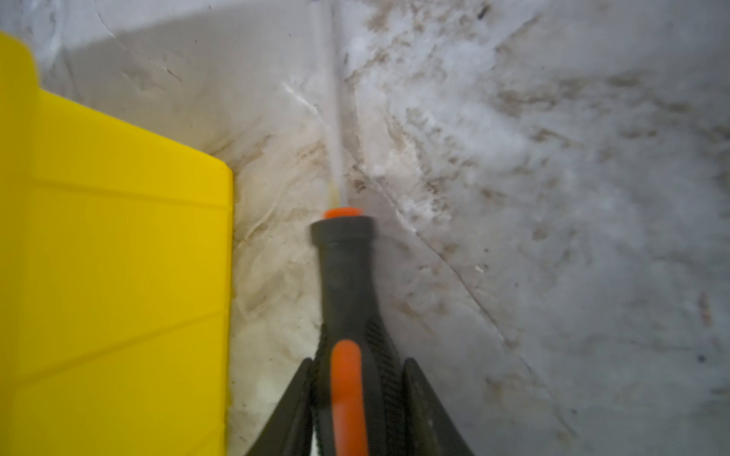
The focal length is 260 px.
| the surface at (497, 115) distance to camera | 9.3 centimetres |
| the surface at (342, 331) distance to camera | 8.1 centimetres |
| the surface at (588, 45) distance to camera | 8.6 centimetres |
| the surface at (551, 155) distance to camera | 8.8 centimetres |
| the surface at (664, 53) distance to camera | 8.1 centimetres |
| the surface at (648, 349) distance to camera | 7.9 centimetres |
